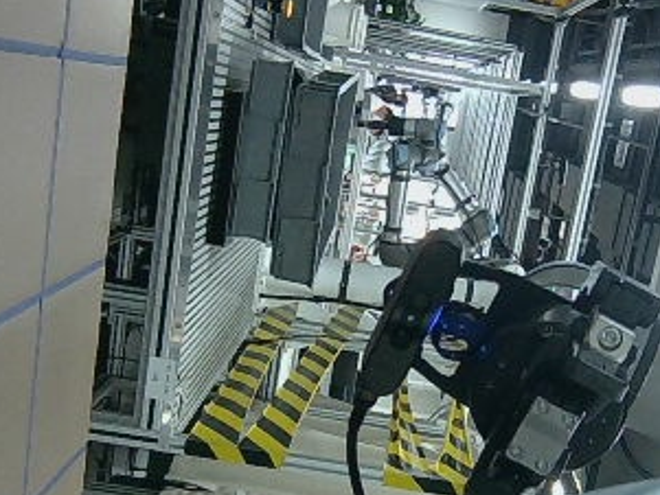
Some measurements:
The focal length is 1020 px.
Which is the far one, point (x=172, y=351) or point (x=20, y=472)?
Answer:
point (x=172, y=351)
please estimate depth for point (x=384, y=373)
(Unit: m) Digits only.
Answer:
0.472
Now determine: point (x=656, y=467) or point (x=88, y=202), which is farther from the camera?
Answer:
point (x=88, y=202)
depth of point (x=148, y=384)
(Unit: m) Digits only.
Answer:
1.964
